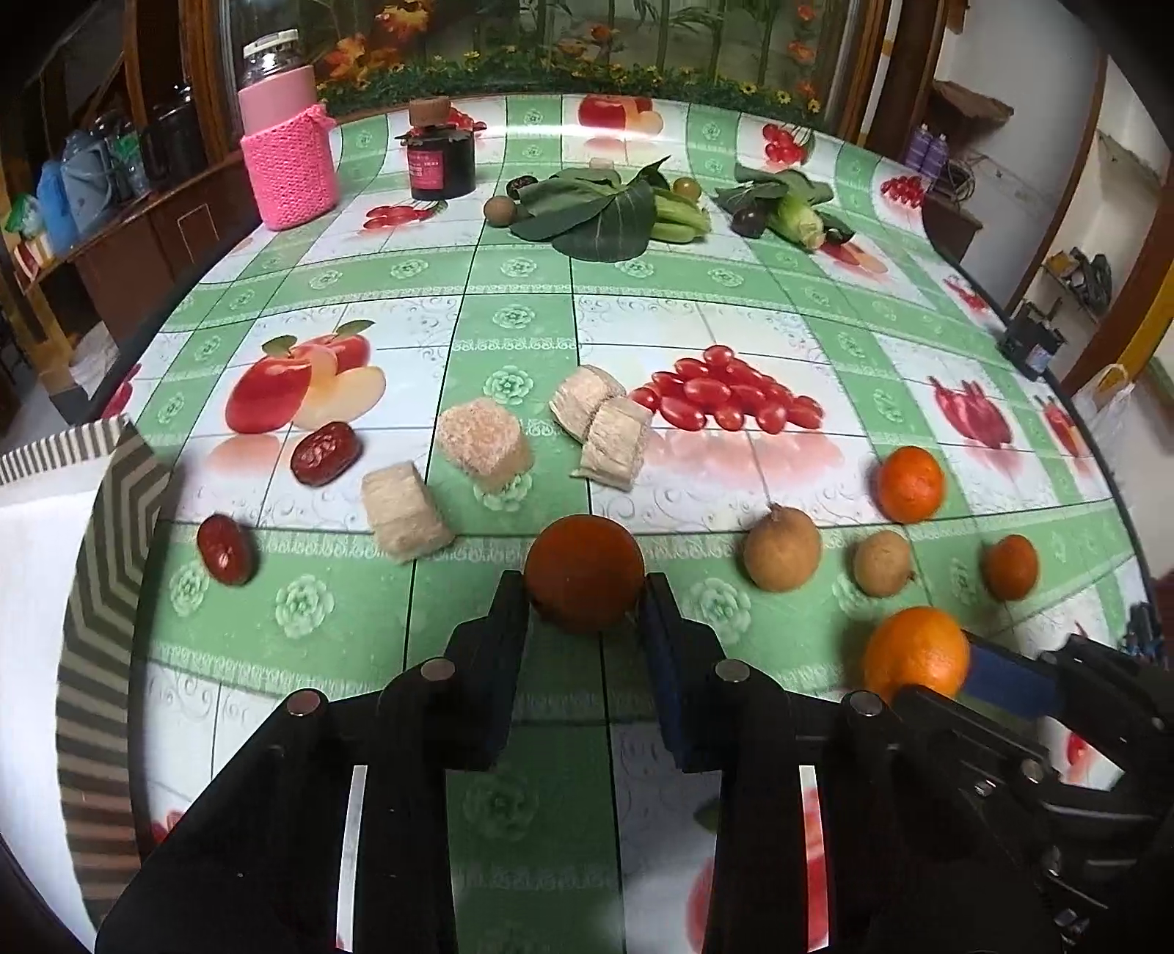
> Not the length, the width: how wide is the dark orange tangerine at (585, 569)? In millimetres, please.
Around 30 millimetres across.
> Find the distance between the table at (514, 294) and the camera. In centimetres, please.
22.5 centimetres, roughly.
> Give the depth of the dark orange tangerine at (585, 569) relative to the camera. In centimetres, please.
Close to 10.6 centimetres.
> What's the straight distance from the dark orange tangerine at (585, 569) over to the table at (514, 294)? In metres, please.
I'd say 0.172 metres.
